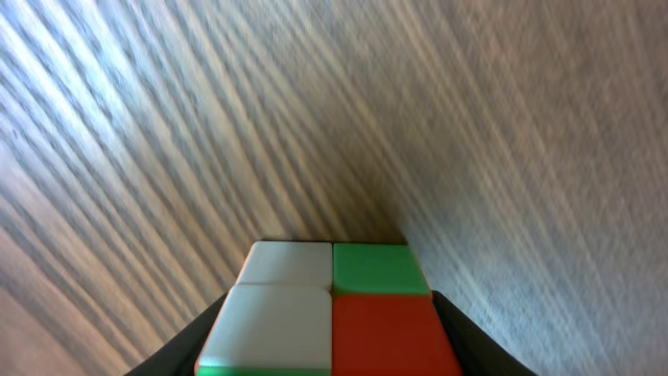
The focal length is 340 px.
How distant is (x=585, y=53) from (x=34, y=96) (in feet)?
0.487

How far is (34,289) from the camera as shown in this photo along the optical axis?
4.44 inches

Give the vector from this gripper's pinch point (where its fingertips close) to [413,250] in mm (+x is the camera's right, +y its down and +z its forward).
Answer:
(26, -14, 13)

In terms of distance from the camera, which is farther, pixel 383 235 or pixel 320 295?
pixel 383 235

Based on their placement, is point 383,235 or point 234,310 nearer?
point 234,310

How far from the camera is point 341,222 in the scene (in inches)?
4.14

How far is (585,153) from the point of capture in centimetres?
9.8

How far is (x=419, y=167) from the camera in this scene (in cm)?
9.9

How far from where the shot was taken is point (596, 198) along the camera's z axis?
10.3 centimetres

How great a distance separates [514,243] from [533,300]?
2.5cm

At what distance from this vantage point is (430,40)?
8.8cm

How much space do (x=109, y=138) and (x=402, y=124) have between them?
8.3 cm

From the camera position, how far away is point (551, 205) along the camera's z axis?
10.3 centimetres

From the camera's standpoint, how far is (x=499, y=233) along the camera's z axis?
10.7 centimetres

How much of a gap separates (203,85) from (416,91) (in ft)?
0.190

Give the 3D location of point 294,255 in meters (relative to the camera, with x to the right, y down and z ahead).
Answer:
(-0.011, 0.019, 0.098)

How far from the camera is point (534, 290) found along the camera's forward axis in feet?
0.374

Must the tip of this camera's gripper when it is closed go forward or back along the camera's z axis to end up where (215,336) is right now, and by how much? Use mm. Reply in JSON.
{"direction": "back", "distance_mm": 28}

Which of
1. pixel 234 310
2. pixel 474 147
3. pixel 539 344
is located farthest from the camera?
pixel 539 344

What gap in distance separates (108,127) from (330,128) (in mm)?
63

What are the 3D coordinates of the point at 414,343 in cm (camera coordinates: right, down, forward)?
(1.6, 3.1, 6.9)

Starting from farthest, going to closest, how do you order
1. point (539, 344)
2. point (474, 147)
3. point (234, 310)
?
point (539, 344) → point (474, 147) → point (234, 310)

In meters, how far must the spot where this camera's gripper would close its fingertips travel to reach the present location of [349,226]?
0.025

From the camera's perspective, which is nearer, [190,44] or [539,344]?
[190,44]

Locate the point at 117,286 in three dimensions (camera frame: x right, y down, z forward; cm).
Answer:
(-7.3, 3.3, 11.3)

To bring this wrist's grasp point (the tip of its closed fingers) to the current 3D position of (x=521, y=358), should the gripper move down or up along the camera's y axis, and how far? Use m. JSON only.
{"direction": "down", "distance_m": 0.029}

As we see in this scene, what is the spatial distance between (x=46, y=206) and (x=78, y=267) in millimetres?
22
